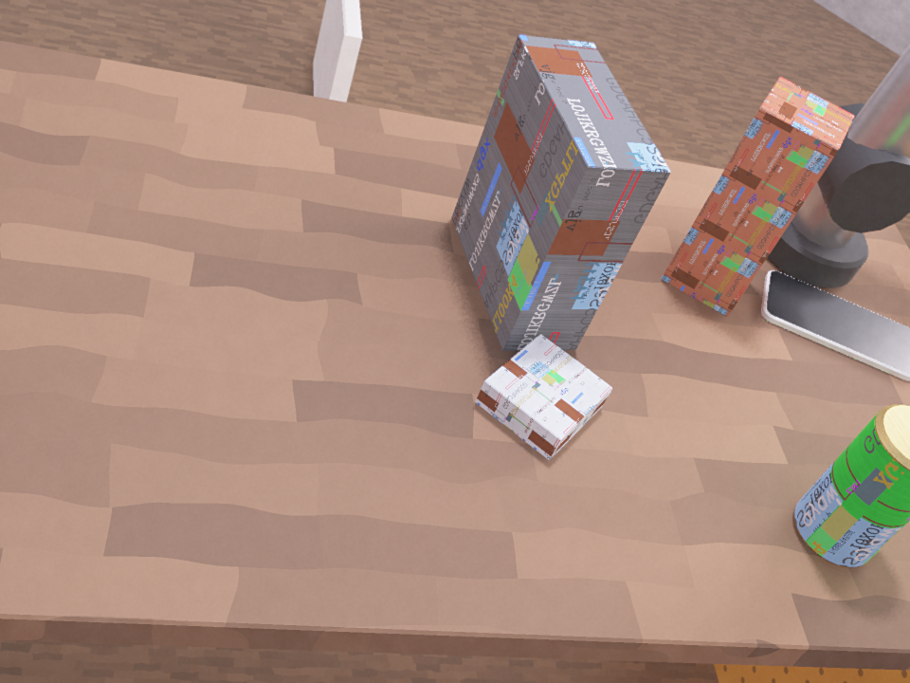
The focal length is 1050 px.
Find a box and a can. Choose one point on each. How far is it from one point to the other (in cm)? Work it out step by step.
Box: pixel (543, 396), depth ≈ 79.3 cm
Can: pixel (861, 493), depth ≈ 74.5 cm
Offset across the image ≈ 23.1 cm
Depth offset = 79.3 - 74.5 = 4.8 cm
Straight-line distance = √(offset across the image² + depth offset²) = √(23.1² + 4.8²) = 23.6 cm
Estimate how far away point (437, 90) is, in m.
2.495
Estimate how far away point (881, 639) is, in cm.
75.8
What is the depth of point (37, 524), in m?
0.636
